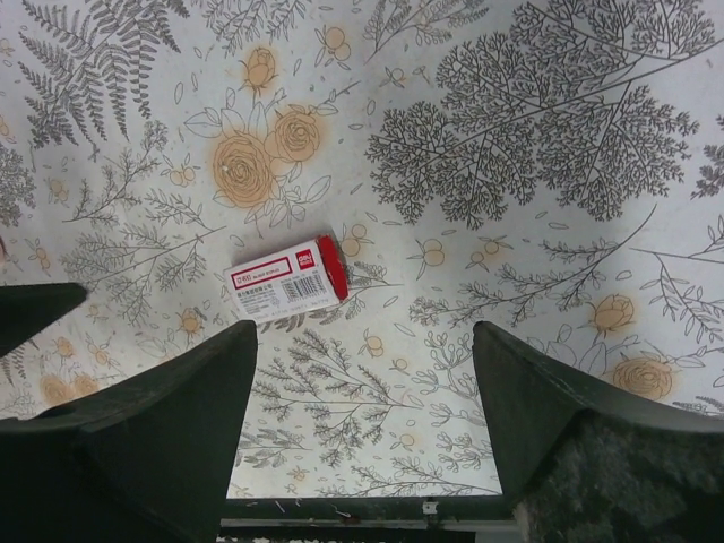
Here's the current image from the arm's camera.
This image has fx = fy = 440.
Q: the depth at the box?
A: ~0.249 m
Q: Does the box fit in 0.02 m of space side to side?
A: no
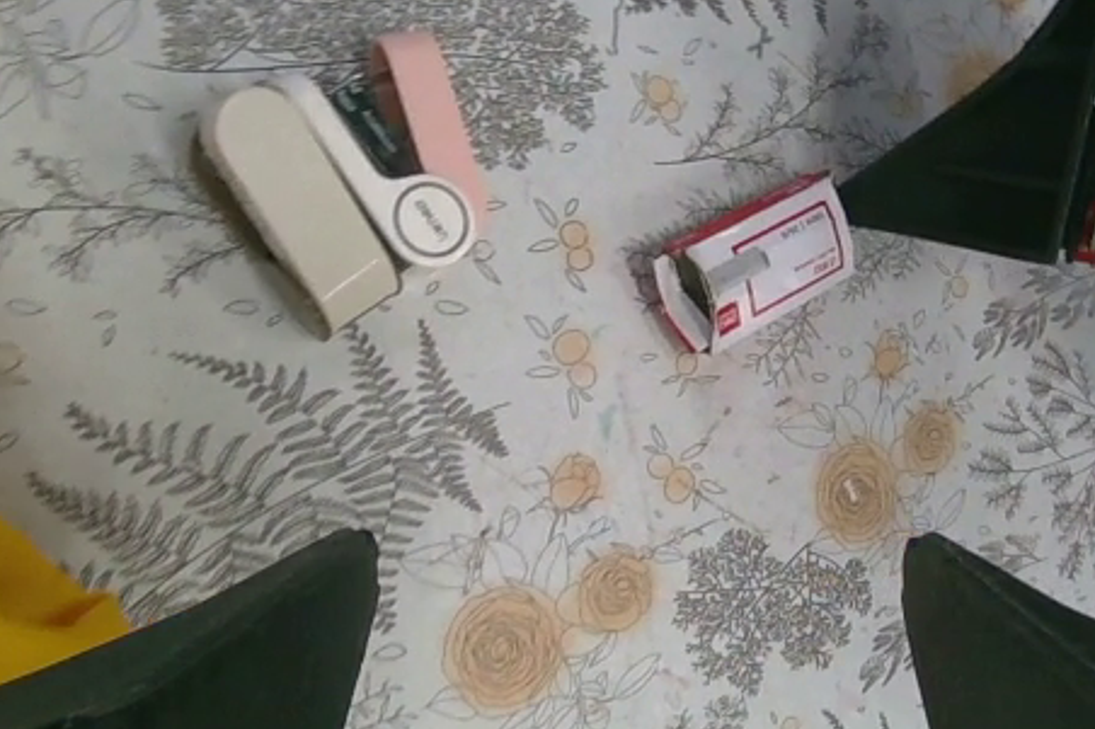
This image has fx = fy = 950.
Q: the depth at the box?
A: ~0.314 m
